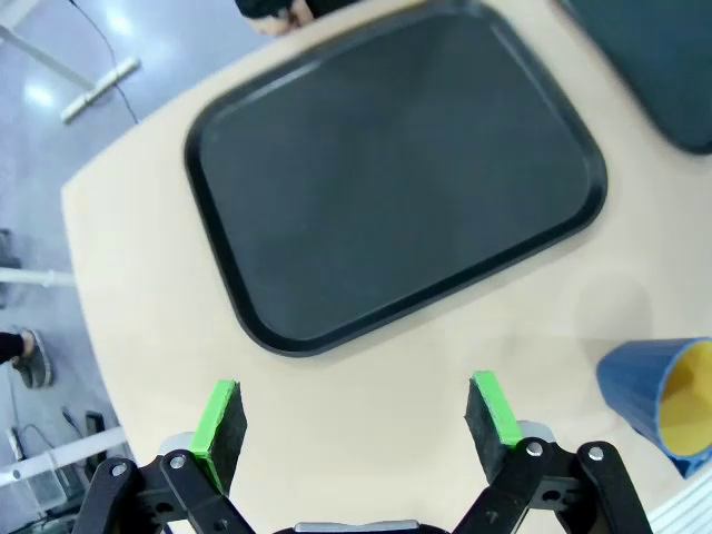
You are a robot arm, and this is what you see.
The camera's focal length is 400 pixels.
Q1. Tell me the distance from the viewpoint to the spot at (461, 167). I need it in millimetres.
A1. 325

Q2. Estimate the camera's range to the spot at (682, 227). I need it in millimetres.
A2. 289

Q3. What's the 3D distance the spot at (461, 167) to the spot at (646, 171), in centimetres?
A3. 18.5

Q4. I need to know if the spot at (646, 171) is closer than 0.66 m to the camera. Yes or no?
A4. Yes

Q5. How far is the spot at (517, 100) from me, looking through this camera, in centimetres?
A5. 32.2

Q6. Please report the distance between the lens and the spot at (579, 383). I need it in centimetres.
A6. 29.6

